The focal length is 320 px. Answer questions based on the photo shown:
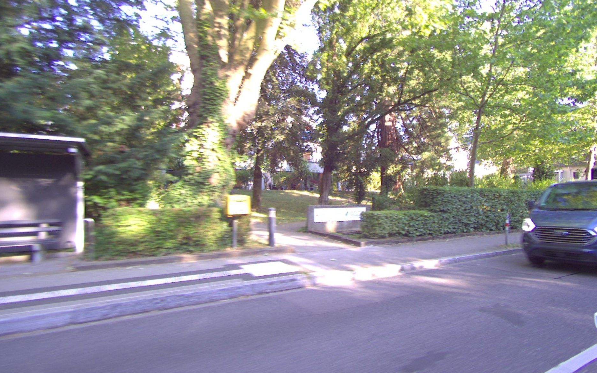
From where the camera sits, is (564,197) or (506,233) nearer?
(564,197)

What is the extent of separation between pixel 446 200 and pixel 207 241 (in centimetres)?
814

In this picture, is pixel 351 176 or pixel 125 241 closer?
pixel 125 241

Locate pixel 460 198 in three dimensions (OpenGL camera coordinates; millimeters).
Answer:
(5924, -426, -11387)

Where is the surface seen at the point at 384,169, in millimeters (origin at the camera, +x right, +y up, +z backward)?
(7840, 1441, -28487)

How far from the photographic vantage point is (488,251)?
880cm

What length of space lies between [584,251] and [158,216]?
9.26 meters

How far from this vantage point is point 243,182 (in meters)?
30.8

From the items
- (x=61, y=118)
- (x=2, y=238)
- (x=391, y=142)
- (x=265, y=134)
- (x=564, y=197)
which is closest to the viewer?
(x=61, y=118)

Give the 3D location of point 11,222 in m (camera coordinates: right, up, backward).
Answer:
(-6.01, -0.73, -6.70)

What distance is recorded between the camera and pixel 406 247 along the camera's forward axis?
8.93 metres

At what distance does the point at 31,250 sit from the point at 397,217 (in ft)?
30.6

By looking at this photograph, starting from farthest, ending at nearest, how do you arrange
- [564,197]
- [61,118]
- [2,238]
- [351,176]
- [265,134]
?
[351,176] > [265,134] > [564,197] > [2,238] > [61,118]

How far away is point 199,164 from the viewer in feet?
27.7

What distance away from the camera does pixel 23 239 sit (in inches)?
252

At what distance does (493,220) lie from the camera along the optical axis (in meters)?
12.8

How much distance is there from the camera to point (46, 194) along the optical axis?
6990mm

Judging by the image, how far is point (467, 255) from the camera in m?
8.39

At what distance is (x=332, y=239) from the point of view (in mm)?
9754

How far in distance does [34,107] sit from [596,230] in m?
11.1

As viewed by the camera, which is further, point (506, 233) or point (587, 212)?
point (506, 233)

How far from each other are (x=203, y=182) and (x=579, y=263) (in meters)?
9.26

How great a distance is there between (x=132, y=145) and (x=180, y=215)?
226 cm
